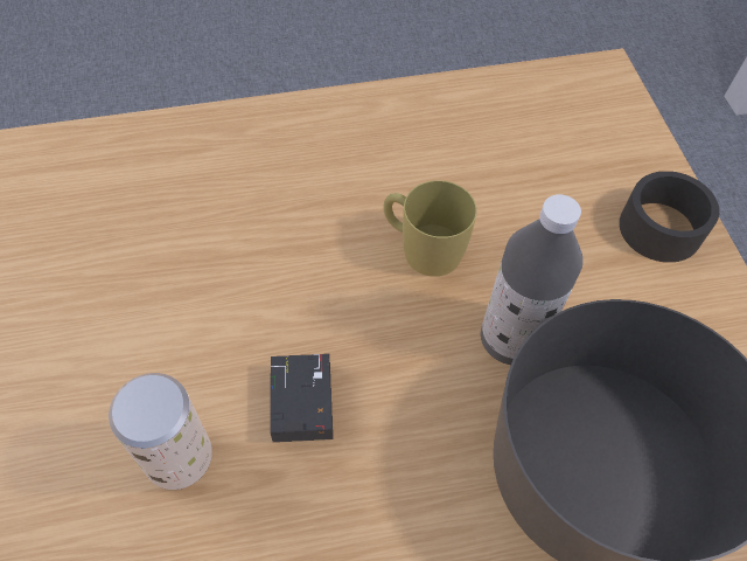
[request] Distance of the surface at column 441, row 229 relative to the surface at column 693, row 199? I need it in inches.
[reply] 11 inches
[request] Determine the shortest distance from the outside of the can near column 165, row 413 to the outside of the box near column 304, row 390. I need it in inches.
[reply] 2 inches
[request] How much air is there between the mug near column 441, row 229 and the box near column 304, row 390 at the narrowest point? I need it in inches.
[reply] 6 inches
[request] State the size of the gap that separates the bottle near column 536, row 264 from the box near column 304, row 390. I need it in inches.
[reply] 6 inches
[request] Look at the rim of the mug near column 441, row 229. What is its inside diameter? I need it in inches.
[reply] 3 inches
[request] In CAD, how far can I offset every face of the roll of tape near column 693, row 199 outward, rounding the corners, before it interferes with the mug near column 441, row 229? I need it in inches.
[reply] 7 inches
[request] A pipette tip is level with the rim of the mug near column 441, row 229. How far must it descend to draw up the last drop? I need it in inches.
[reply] 3 inches
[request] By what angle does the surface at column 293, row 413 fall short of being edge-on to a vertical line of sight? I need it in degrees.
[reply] 90 degrees
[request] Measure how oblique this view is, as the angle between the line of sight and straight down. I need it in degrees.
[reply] 32 degrees
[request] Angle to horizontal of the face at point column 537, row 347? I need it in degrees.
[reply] 85 degrees
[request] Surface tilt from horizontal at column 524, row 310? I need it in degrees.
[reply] 90 degrees
